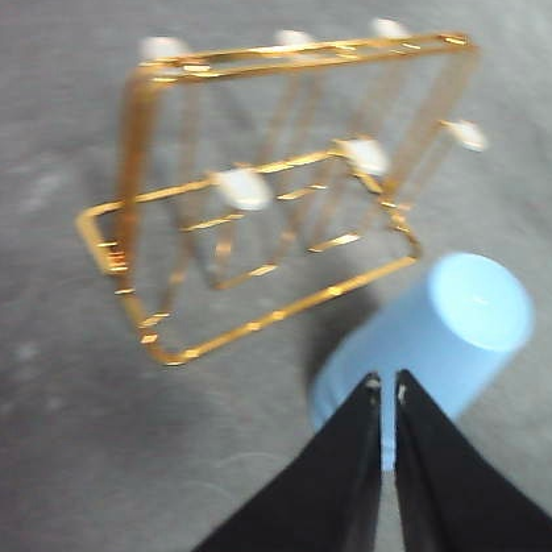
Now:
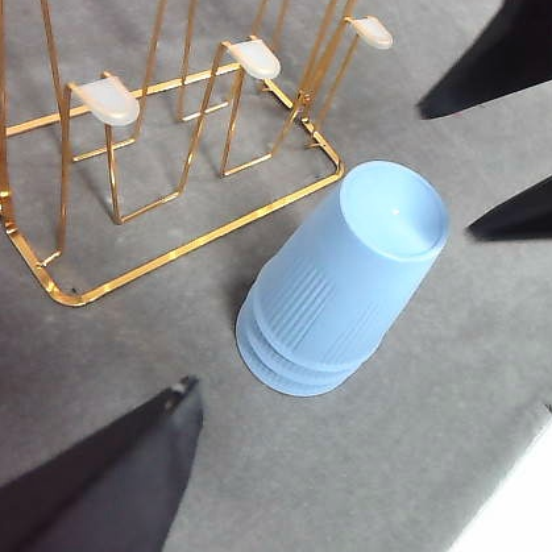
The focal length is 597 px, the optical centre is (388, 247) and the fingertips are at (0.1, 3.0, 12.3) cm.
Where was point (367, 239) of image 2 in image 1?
[454, 325]
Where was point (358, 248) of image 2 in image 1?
[444, 332]
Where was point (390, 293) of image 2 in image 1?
[469, 377]
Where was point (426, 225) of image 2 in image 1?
[508, 316]
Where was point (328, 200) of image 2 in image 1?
[417, 285]
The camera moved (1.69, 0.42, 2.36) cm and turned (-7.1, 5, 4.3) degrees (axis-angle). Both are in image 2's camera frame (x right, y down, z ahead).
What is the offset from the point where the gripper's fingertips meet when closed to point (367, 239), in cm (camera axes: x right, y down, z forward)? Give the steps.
Same point in image 1: (454, 325)
Lens distortion: small
Without the rotation = (454, 325) rotated by (7.1, -5, -4.3) degrees = (404, 247)
Shift in x = 404 − 367 = 37 px
Pixels from centre = 404 − 388 = 16 px
Depth = (focal length × move right − pixels from centre × move ahead) / shift = (597 × 1.69 − 16 × 2.36) / 37 = (1008.93 − 37.76) / 37 = 971.17 / 37 = 26.2 cm
Right of the camera = (x − centre x) × depth / focal length = (367 − 388) × 26.2 / 597 = -0.9 cm
Down from the camera = (y − centre y) × depth / focal length = (239 − 247) × 26.2 / 597 = -0.4 cm
From the fingertips = (right, down, depth) − fingertips = (-0.9, -0.4, 26.2) − (0.1, 3.0, 12.3) = (-1.0, -3.4, 13.9) cm
Would closing now pinch that exact spot? no
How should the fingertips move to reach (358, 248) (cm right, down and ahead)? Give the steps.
Same point in image 1: (444, 332)
Lens distortion: small
Without the rotation = (444, 332) rotated by (7.1, -5, -4.3) degrees = (395, 255)
Shift in x = 395 − 358 = 37 px
Pixels from centre = 395 − 388 = 7 px
Depth = (focal length × move right − pixels from centre × move ahead) / shift = (597 × 1.69 − 7 × 2.36) / 37 = (1008.93 − 16.52) / 37 = 992.41 / 37 = 26.8 cm
Right of the camera = (x − centre x) × depth / focal length = (358 − 388) × 26.8 / 597 = -1.3 cm
Down from the camera = (y − centre y) × depth / focal length = (248 − 247) × 26.8 / 597 = 0.0 cm
From the fingertips = (right, down, depth) − fingertips = (-1.3, 0.0, 26.8) − (0.1, 3.0, 12.3) = (-1.4, -3.0, 14.5) cm
Would closing now pinch that exact spot? no
